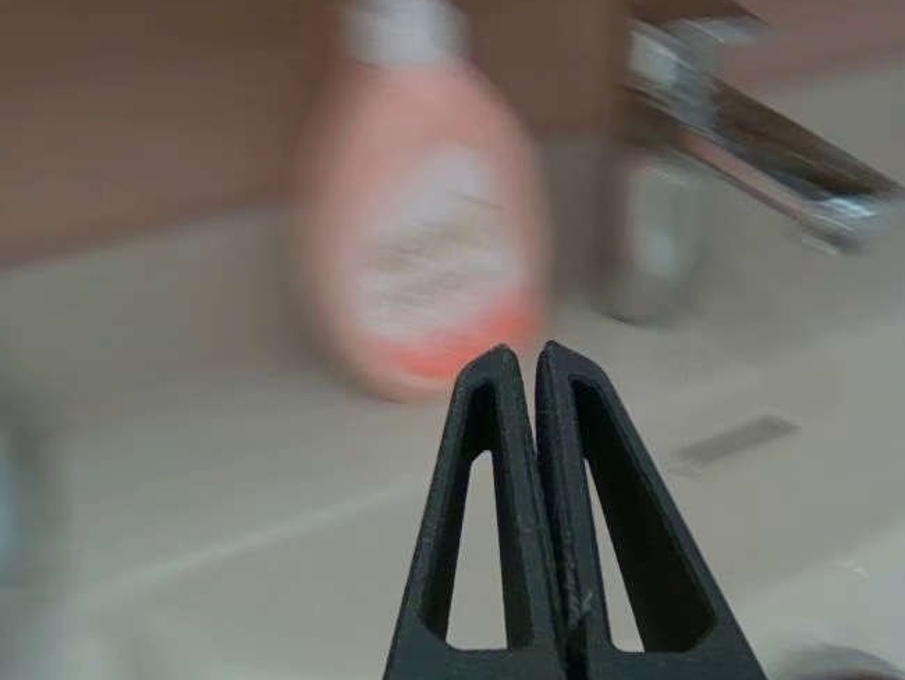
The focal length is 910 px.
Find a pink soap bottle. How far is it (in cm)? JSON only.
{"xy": [423, 252], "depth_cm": 37.8}
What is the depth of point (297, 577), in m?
0.38
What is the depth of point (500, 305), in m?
0.42
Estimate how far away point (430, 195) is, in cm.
36.6
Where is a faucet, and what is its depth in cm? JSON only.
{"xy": [696, 134], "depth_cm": 37.3}
